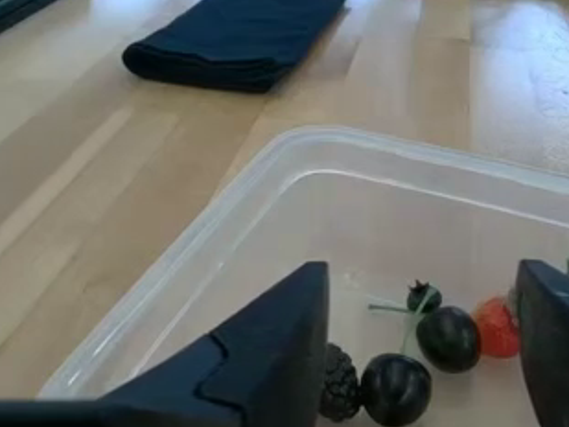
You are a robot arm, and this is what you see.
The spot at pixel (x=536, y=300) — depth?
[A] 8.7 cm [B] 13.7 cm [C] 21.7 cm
A
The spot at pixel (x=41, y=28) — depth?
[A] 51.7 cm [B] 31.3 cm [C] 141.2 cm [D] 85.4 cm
A
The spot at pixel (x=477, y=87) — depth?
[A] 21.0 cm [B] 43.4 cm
B
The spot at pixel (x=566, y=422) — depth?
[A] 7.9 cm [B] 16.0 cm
A
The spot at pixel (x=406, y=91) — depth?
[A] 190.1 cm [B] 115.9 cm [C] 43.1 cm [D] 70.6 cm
C
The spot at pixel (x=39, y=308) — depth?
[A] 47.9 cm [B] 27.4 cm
B
